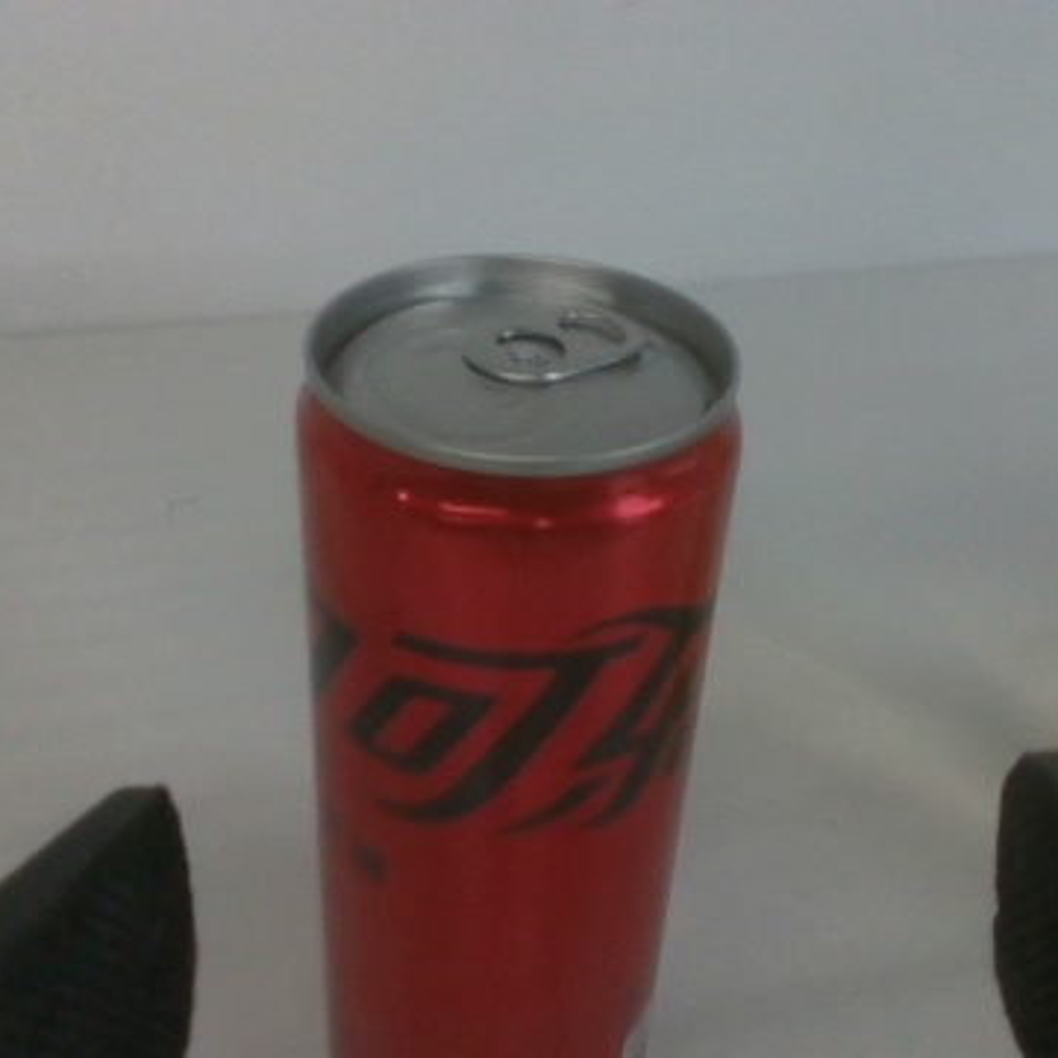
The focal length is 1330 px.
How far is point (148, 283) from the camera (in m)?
0.490
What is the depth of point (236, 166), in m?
0.474
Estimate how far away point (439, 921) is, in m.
0.195
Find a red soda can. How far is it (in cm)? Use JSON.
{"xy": [518, 415], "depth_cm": 16.2}
